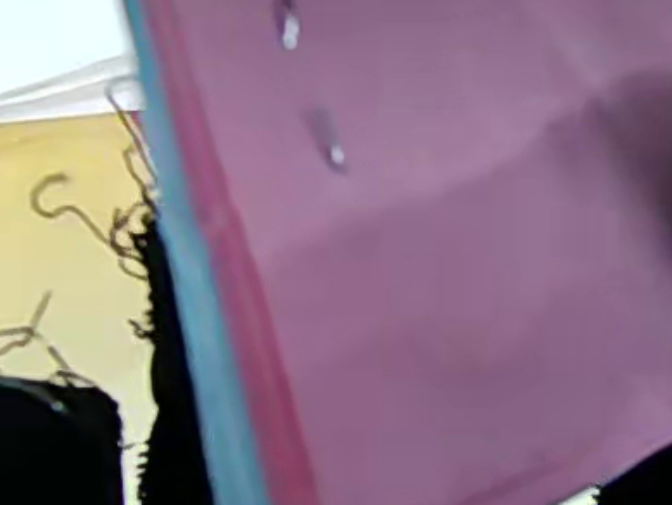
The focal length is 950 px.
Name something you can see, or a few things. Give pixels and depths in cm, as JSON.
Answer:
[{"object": "pink sheet", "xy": [507, 192], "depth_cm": 8.9}]

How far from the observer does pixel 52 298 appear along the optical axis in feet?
1.659

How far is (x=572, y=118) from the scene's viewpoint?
0.312ft

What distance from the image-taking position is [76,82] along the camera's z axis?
1.638 feet

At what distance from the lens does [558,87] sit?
0.095 metres

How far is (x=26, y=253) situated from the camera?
0.512 meters

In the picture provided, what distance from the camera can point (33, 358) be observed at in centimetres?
48.8

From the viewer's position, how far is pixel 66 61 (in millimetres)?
472
